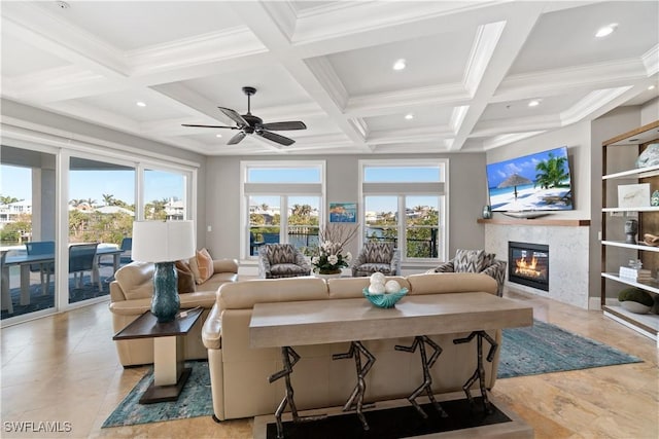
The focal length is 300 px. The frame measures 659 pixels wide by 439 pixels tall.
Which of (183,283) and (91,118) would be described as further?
(91,118)

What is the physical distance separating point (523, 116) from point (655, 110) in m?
1.51

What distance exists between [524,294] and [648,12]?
14.3ft

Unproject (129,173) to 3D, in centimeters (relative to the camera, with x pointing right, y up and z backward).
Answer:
(-357, 83, -534)

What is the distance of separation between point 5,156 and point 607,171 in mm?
8014

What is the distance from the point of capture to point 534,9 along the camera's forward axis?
2.04 metres

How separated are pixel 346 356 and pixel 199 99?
3.64m

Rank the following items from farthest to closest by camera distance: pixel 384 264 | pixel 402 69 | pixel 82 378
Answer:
pixel 384 264 > pixel 402 69 > pixel 82 378

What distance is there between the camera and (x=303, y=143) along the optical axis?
6.14 meters

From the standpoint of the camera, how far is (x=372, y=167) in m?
6.84

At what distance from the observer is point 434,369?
224 cm

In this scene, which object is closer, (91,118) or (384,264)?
(91,118)

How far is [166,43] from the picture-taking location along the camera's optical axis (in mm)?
2768

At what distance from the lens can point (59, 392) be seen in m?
2.36

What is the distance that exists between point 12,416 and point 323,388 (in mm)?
2168

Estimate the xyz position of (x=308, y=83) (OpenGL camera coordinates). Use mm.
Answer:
(-224, 1440, -3176)

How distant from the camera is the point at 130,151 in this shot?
514 centimetres

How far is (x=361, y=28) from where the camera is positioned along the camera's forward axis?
2.26 metres

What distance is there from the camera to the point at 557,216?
5.05 m

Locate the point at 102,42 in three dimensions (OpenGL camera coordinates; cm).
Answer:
(-205, 160, -271)

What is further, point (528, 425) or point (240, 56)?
point (240, 56)

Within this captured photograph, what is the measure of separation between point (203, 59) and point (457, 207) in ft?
18.8

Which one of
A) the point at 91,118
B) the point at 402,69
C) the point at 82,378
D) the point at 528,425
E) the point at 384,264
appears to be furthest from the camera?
the point at 384,264
